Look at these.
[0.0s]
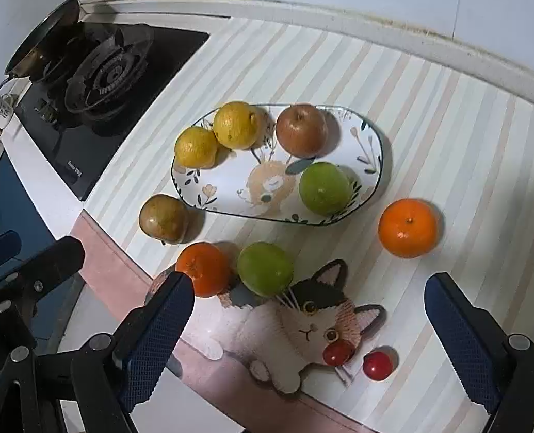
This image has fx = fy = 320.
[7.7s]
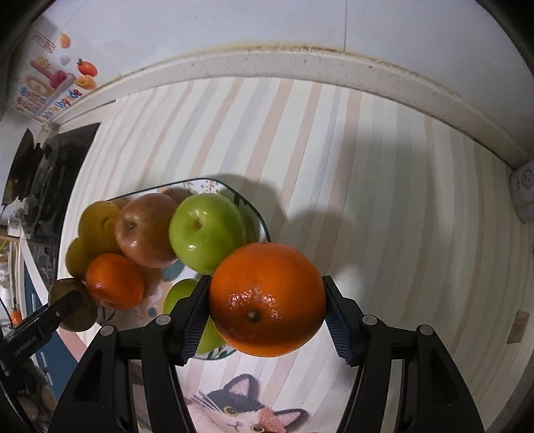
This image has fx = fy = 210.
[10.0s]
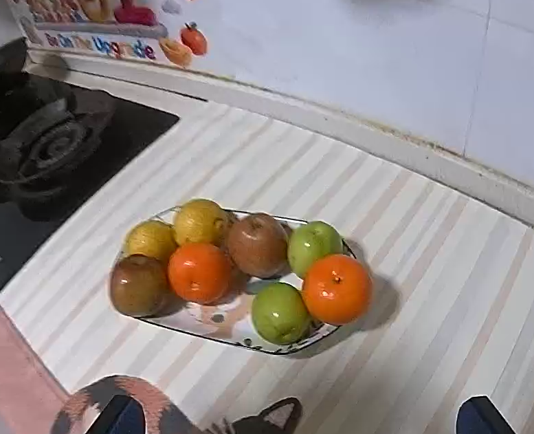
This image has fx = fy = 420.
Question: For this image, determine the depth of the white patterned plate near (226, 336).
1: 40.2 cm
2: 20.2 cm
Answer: 1

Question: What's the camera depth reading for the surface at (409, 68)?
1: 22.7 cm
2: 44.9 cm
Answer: 2

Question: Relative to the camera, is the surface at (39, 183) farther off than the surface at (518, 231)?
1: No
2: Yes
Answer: 2

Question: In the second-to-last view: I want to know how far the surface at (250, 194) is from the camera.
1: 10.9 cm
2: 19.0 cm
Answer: 2

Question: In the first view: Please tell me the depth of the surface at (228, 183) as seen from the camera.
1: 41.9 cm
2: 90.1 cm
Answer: 1

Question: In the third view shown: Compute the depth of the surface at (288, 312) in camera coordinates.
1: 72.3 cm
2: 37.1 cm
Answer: 2

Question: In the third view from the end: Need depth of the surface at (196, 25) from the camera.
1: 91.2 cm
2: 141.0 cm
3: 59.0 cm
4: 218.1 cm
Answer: 3

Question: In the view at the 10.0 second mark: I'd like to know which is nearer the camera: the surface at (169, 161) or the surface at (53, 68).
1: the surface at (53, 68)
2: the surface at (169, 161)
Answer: 2

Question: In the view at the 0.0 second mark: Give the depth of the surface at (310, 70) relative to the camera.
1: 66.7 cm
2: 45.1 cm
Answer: 2

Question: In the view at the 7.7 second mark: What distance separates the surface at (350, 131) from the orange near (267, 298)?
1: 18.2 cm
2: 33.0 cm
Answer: 1

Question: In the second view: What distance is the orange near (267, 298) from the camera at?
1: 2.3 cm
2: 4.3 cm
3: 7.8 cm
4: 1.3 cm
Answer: 3

